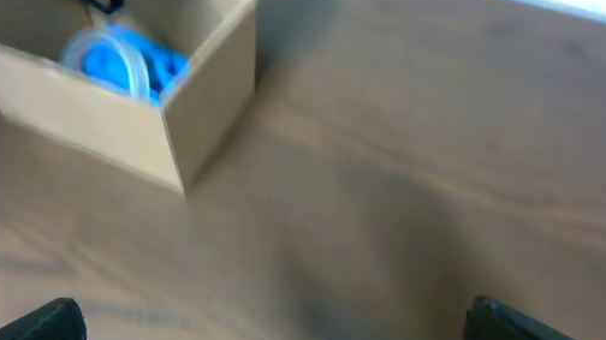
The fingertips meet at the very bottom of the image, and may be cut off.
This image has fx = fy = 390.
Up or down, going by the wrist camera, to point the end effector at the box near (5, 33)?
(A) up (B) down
A
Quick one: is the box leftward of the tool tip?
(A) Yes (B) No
A
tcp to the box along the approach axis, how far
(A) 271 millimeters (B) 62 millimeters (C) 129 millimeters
A
